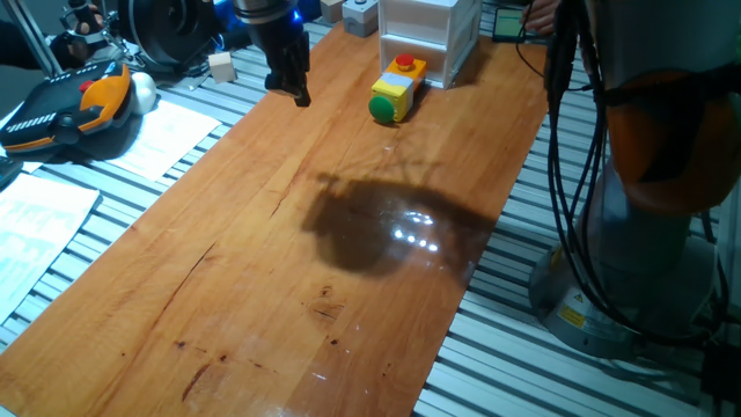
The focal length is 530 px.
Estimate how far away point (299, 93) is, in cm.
81.3
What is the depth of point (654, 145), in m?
0.490
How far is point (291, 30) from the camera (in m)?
0.713
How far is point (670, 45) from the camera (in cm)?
45.8
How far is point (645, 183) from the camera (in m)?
0.511
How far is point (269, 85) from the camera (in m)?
0.745
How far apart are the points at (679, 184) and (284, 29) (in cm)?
50.2
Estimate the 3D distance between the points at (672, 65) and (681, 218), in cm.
14.8
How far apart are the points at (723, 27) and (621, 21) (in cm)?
7.9
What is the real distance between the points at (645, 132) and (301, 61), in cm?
48.6
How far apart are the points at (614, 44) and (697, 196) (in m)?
0.160
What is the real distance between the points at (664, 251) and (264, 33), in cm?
57.8
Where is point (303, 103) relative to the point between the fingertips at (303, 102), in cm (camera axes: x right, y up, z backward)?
0.2, -0.5, 1.6
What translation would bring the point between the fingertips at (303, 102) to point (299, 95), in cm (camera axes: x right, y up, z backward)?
-0.3, 0.4, 3.4
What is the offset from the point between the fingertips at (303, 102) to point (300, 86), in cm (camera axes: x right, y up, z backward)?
0.1, 1.5, 4.7
